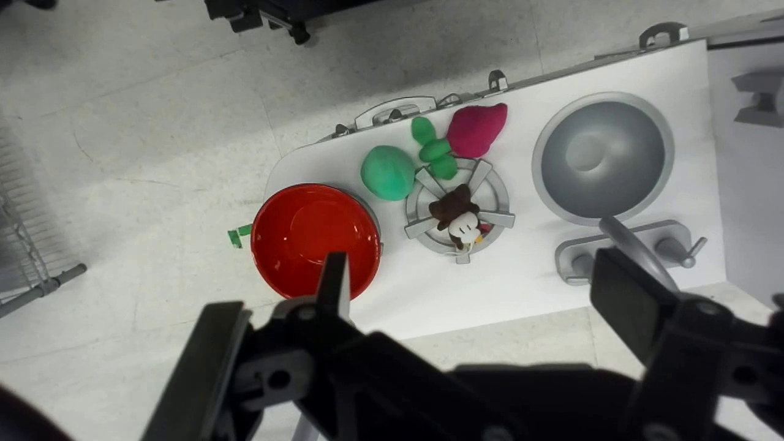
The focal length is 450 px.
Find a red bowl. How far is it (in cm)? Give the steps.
Location: (306, 233)
Opposite edges: (250, 240), (379, 241)
Size in the image = √((379 - 250)² + (241 - 240)²) = 129 px
Physical size ≈ 16.0 cm
Distance = focal length · physical size / size in the image = 450 · 16.0 / 129 = 55.8 cm
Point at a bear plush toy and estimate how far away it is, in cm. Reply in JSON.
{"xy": [454, 204], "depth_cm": 55.7}
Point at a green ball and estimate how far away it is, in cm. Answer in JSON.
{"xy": [388, 173], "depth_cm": 52.9}
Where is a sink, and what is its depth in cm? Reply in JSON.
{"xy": [603, 159], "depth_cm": 56.7}
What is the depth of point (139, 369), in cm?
129.7
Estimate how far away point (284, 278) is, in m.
0.58
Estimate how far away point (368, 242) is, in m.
0.56
